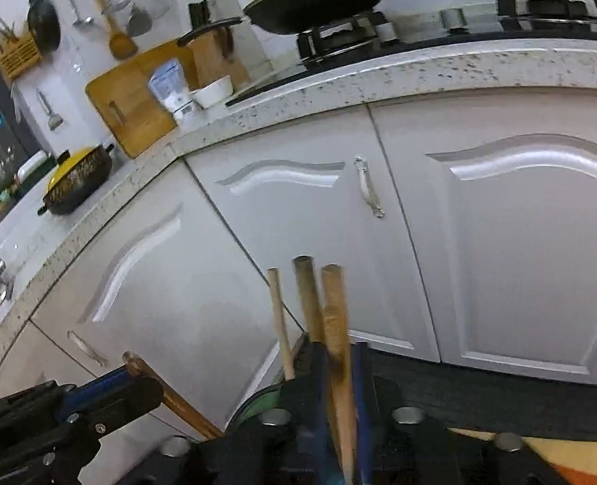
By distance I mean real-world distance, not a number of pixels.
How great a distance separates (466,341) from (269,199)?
0.52 meters

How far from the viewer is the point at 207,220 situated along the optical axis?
2.415 feet

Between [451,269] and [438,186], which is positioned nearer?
[438,186]

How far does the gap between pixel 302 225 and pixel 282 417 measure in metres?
0.56

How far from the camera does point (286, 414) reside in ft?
0.25

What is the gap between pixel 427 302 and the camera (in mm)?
596

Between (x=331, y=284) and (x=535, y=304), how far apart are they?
0.50 meters

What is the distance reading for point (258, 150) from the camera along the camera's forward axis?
53.8 centimetres

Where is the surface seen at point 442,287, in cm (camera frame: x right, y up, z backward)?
(26.0, -7.9, -54.3)

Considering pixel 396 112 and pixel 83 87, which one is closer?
pixel 396 112

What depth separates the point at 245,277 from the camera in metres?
0.83

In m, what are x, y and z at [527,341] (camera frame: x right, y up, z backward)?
(0.454, -0.192, -0.509)

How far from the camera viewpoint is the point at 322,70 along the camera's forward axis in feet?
1.41

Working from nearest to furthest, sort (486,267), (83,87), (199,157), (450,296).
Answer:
(486,267)
(450,296)
(199,157)
(83,87)

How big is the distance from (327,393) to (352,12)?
0.66 metres

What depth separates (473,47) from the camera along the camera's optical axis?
262mm

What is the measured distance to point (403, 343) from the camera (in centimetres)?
75.9

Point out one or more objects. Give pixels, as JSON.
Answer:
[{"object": "blurred chopstick", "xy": [338, 371]}, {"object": "brown handle", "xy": [182, 410]}]
